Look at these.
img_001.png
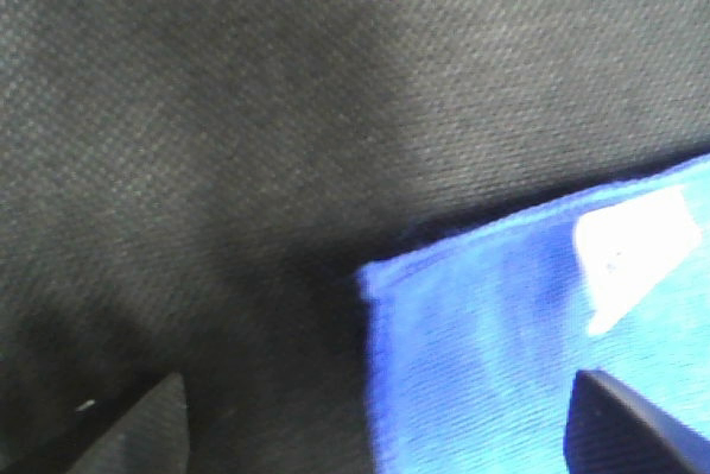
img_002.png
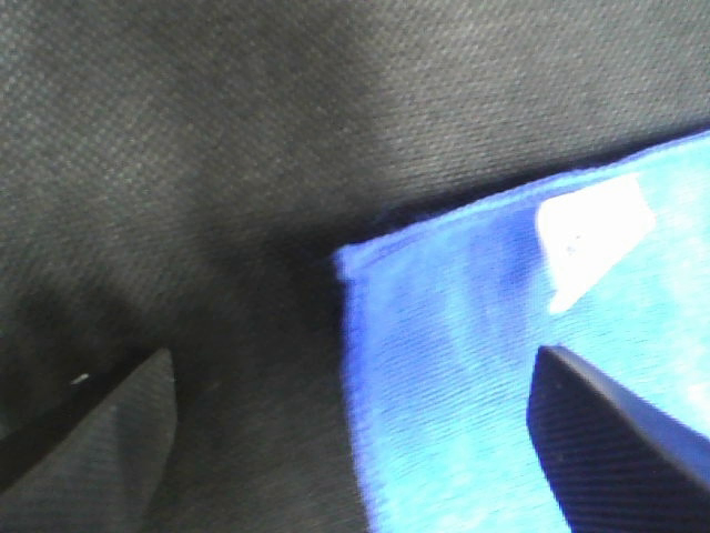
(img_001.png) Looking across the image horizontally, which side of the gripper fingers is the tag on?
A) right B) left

A) right

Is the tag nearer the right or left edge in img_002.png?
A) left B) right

B) right

